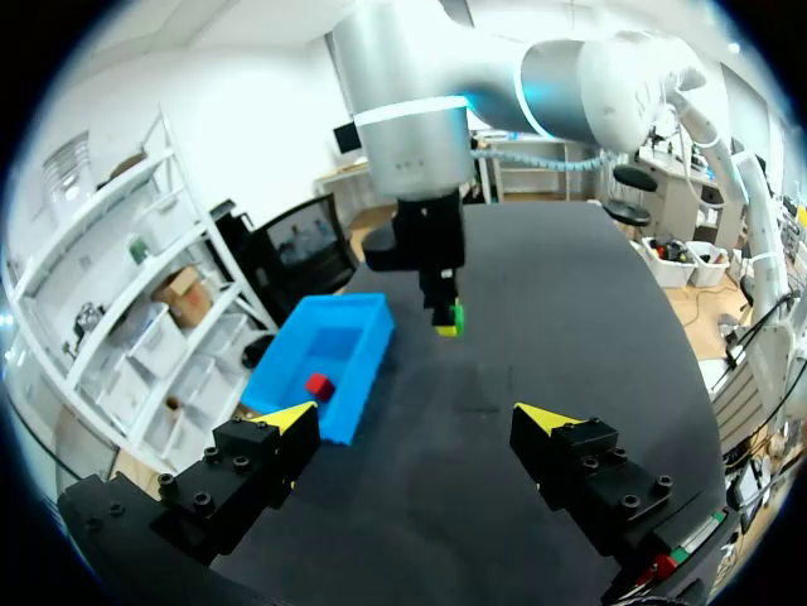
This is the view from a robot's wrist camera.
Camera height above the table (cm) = 30.4
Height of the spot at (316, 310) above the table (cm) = 4.4
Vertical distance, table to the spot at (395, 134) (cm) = 29.7
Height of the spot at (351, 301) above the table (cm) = 6.2
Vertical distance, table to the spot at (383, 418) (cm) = 0.0
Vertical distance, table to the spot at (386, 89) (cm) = 33.4
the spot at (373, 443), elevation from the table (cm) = 0.0
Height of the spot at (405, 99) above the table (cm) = 32.3
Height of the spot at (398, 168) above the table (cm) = 26.8
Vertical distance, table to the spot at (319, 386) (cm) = 3.0
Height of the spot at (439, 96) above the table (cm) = 32.1
